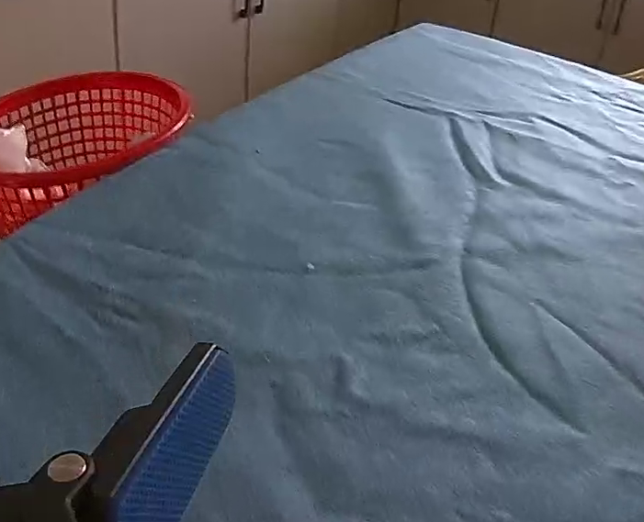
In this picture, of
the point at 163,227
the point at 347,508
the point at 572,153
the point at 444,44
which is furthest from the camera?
the point at 444,44

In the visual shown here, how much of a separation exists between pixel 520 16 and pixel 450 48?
3.865ft

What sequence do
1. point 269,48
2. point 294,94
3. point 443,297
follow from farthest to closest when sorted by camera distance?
point 269,48 > point 294,94 > point 443,297

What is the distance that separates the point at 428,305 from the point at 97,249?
0.18m

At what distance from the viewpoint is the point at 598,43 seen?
1456 millimetres

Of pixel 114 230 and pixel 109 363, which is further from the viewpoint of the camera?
pixel 114 230

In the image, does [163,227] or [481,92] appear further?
[481,92]

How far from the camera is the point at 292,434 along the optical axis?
21.7cm

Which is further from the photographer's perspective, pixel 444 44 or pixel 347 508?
pixel 444 44

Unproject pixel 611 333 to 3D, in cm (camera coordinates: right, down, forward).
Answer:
(14.8, 4.1, 26.3)

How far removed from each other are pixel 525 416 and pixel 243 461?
118mm

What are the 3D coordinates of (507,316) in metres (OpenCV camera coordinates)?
(0.093, 0.029, 0.274)

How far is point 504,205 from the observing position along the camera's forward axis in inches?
14.04

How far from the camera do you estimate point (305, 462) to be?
0.21 m

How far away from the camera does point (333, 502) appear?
0.637 ft

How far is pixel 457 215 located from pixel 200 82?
1027 millimetres

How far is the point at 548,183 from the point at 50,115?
1.477 feet

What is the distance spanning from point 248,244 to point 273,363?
0.279ft

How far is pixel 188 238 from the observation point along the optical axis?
0.31 m

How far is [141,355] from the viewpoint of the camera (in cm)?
24.4

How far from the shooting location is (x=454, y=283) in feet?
0.96

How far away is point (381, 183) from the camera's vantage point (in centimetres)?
36.6

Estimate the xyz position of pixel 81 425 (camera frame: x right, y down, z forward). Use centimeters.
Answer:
(-10.2, 6.9, 21.3)
